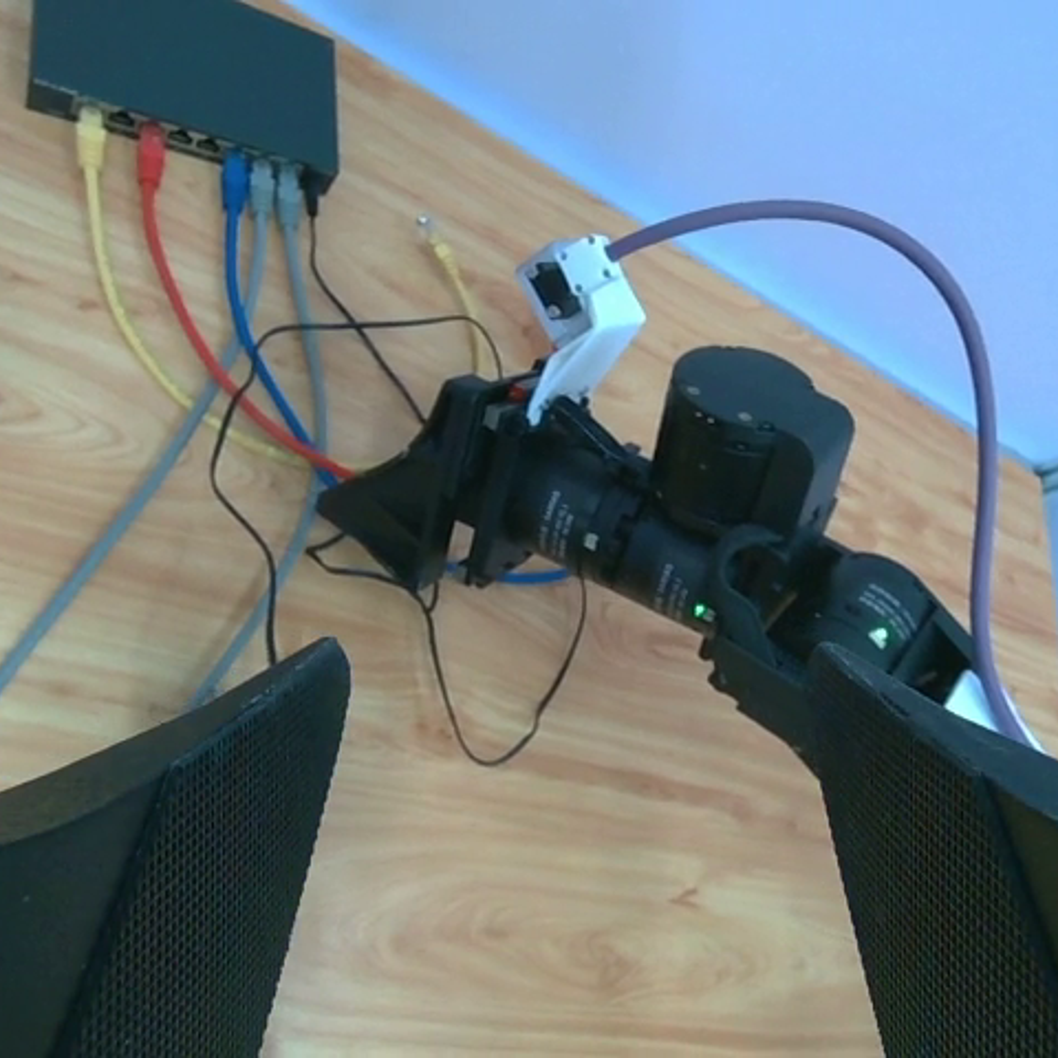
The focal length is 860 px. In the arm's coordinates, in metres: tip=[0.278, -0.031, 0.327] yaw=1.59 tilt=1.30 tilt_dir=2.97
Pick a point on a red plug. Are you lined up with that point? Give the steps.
Red plug: pixel (153, 137)
Spot straight below the gripper: (189, 789)
Offset right in the image: about -0.080 m
Offset up in the image: about 0.326 m
Image right, in the arm's axes = (cos(yaw), sin(yaw)) = (cos(1.59), sin(1.59)) = (-0.019, 1.000)
Image up, in the arm's axes = (-sin(yaw), cos(yaw)) = (-1.000, -0.019)
Move = offset right * image right + offset up * image up = -0.080 * (-0.019, 1.000) + 0.326 * (-1.000, -0.019) = (-0.324, -0.086) m
New position = tip + move = (0.278, -0.031) + (-0.324, -0.086) = (-0.046, -0.117) m
Distance to move = sqrt((-0.324)^2 + (-0.086)^2) = 0.335 m
Lined up (within 0.02 m)? 0.335 >= 0.02, so no
